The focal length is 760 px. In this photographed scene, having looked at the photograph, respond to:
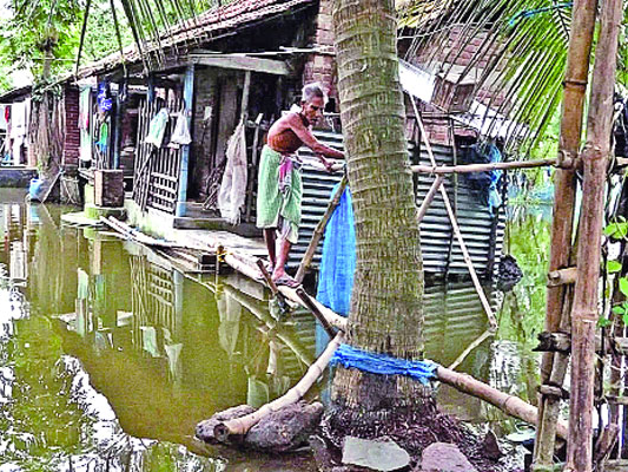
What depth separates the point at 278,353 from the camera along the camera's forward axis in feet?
20.4

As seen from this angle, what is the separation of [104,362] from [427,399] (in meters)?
2.64

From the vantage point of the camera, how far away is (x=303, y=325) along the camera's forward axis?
711 centimetres

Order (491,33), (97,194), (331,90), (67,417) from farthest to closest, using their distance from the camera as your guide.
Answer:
(97,194), (331,90), (67,417), (491,33)

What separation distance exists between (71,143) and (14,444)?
17030mm

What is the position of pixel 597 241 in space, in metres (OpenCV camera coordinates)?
(0.95, 0.02, 2.56)

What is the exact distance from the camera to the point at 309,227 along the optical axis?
8.27m

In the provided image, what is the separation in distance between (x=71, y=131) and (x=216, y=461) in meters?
17.7

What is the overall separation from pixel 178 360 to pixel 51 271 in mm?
4042

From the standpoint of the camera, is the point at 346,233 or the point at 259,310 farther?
the point at 259,310

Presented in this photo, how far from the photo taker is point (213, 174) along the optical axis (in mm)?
11853

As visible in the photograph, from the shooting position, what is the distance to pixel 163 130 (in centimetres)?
1220

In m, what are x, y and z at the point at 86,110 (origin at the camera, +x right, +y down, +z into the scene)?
(-5.52, -3.04, 18.33)

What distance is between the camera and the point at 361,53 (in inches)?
160

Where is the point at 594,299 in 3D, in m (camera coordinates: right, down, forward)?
(0.96, 0.21, 2.61)

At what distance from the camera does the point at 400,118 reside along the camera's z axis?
414 cm

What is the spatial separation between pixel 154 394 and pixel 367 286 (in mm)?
1732

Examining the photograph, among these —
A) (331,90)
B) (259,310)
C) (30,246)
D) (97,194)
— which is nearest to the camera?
(259,310)

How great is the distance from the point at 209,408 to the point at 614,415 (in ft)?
8.58

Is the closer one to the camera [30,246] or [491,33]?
[491,33]

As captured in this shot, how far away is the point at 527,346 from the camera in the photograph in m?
6.78

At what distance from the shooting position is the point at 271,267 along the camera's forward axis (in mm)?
7434
